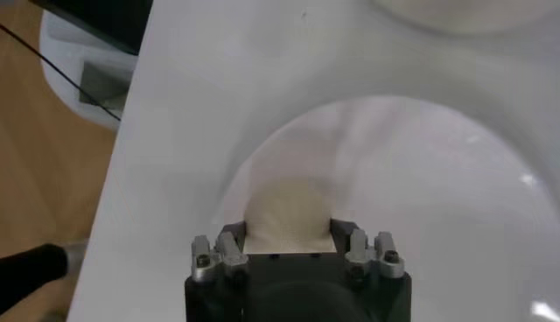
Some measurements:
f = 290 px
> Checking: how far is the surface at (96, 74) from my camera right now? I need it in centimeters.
89
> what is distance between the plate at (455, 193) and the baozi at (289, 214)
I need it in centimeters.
17
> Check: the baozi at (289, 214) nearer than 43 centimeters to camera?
Yes
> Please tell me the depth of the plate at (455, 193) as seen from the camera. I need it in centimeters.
27
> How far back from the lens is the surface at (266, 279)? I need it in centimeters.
14
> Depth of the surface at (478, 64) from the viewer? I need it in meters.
0.29
